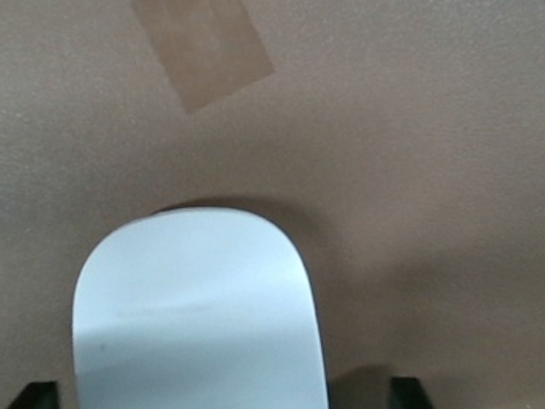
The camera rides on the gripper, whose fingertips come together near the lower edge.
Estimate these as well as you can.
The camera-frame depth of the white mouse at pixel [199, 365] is 14 centimetres.
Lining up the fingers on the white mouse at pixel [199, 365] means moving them 0 centimetres to the left and 2 centimetres up.
